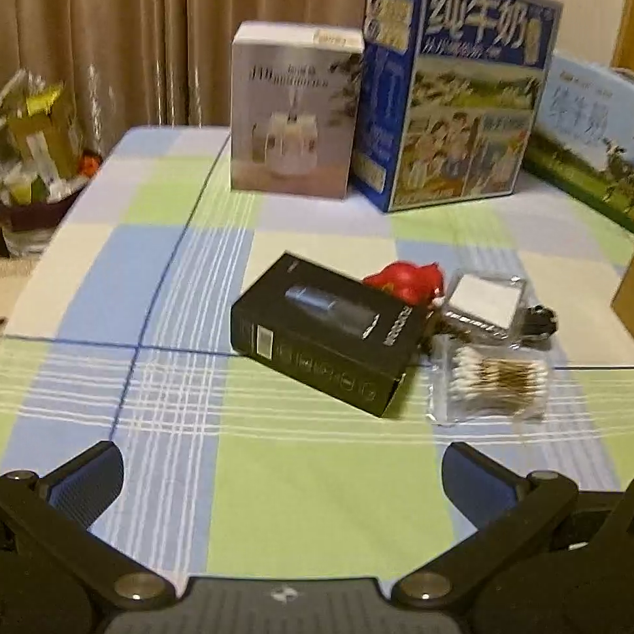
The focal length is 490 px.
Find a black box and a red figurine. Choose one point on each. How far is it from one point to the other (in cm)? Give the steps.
Black box: pixel (327, 331), depth ≈ 32.8 cm
Red figurine: pixel (414, 283), depth ≈ 38.2 cm
Difference in the image plane ≈ 8.4 cm
Depth difference = 38.2 − 32.8 = 5.4 cm
Distance = √(difference in the image plane² + depth difference²) = √(8.4² + 5.4²) = 10.0 cm
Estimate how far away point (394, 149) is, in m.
0.478
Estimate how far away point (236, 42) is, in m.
0.424
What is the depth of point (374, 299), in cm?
35.2
